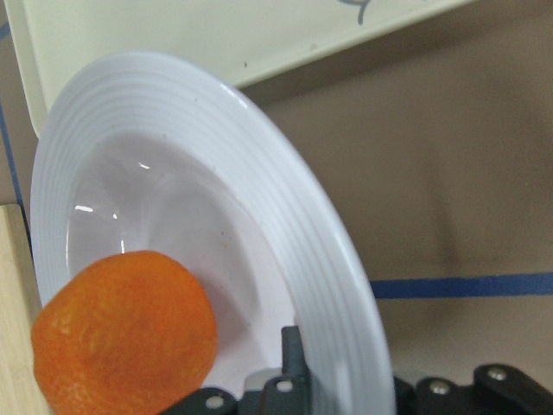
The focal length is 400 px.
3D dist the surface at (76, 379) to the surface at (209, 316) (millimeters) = 54
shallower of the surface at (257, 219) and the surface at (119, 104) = surface at (257, 219)
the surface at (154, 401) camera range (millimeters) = 136
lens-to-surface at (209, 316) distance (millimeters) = 165
